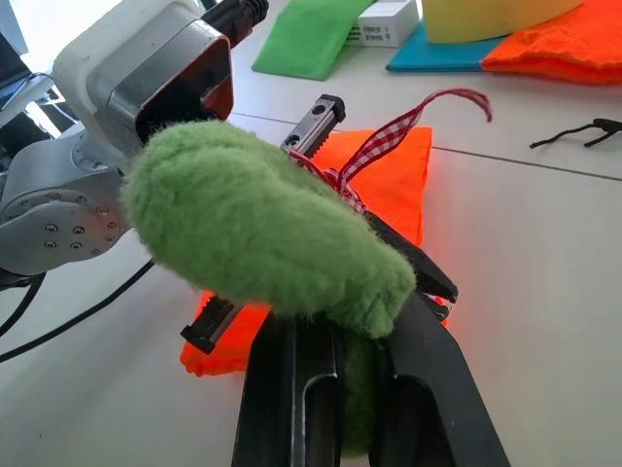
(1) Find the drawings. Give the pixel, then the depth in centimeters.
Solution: I'd need a view that shows the drawings, and this one doesn't.
(2) Point to the fuzzy green pom-pom.
Solution: column 258, row 229
(3) Does pixel column 74, row 161 appear closer to the camera than pixel column 349, row 312 in this picture?
Solution: no
